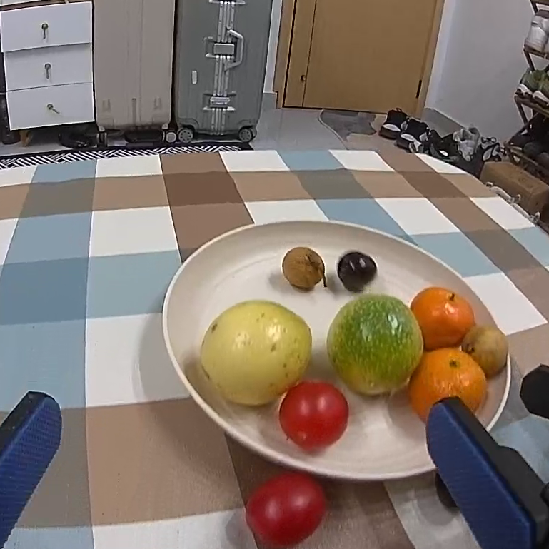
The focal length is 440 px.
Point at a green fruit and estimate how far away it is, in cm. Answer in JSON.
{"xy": [375, 335], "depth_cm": 22.9}
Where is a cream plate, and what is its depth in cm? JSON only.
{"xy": [240, 264], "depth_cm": 33.5}
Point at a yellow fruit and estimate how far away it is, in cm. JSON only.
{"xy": [487, 345], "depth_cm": 24.1}
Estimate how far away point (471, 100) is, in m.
2.233
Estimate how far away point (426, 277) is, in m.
0.335
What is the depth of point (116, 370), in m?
0.261
